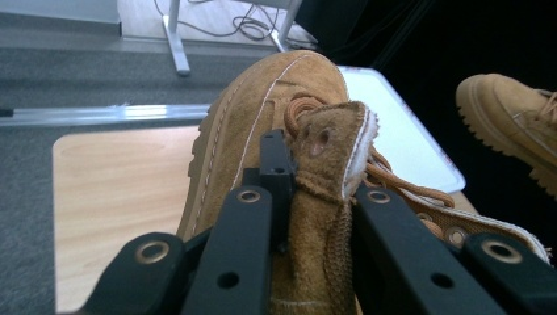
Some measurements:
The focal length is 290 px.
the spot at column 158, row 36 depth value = 161 centimetres.
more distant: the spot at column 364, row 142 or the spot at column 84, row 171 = The spot at column 84, row 171.
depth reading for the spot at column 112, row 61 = 137 centimetres.
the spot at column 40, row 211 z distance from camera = 87 centimetres.
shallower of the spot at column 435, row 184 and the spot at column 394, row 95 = The spot at column 435, row 184.
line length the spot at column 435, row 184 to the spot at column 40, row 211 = 107 centimetres.
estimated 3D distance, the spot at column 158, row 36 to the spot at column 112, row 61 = 35 centimetres.
